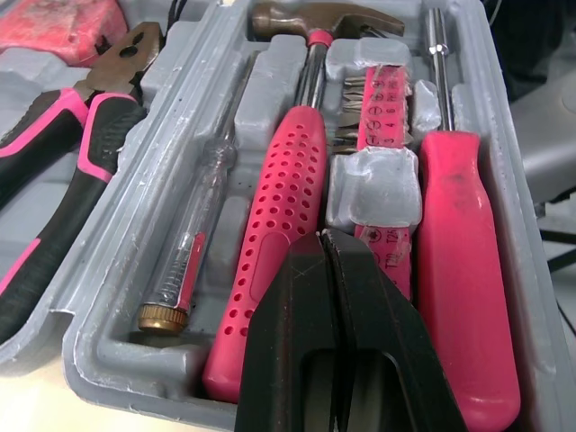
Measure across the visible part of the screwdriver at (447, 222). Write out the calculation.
Actual span ~ 2.1 cm
Endpoints: (421, 226), (493, 216)
Span in the image = sqrt((493 - 421)**2 + (226 - 216)**2) = 73 px
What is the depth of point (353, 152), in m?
0.130
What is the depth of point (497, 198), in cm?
11.2
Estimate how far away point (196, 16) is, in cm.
18.9
